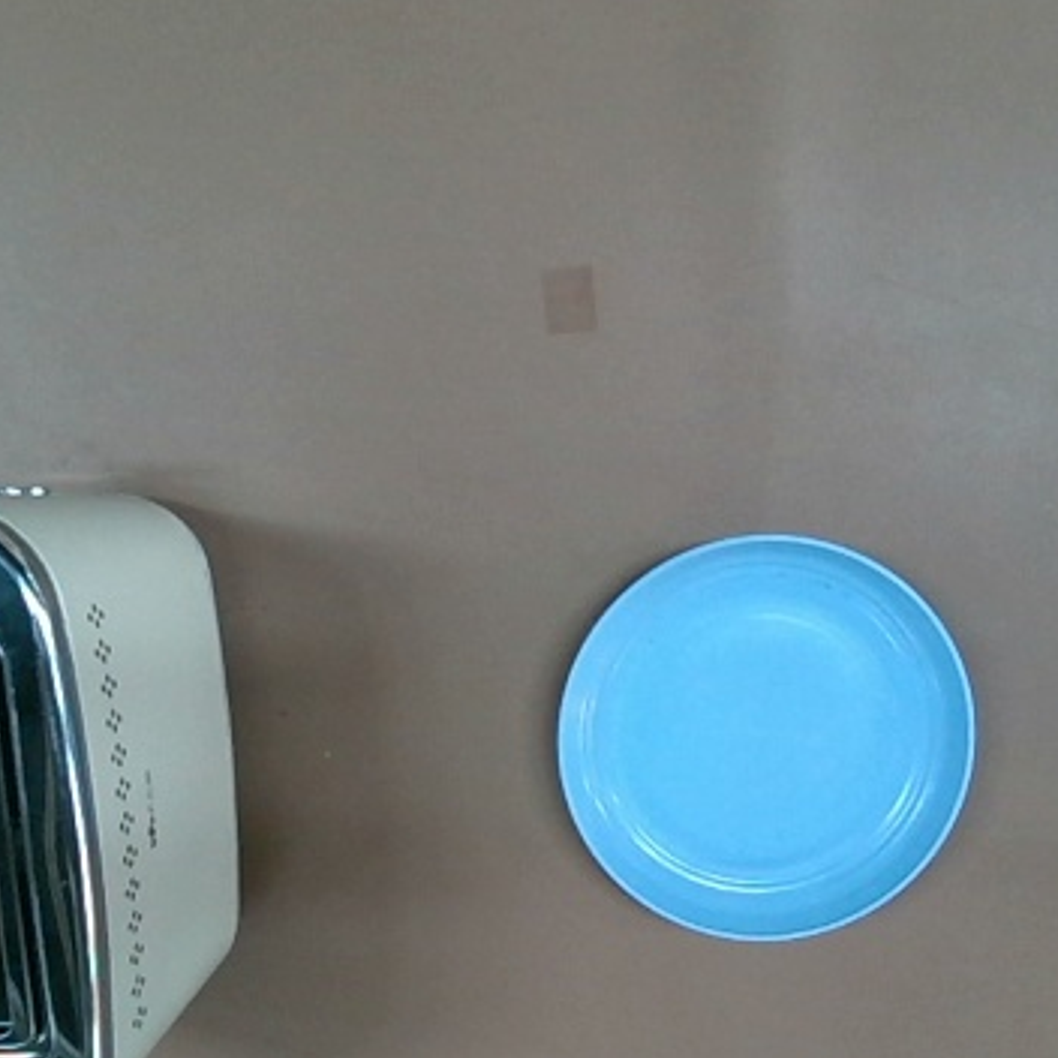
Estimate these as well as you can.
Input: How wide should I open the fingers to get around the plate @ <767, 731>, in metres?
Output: ~0.197 m.
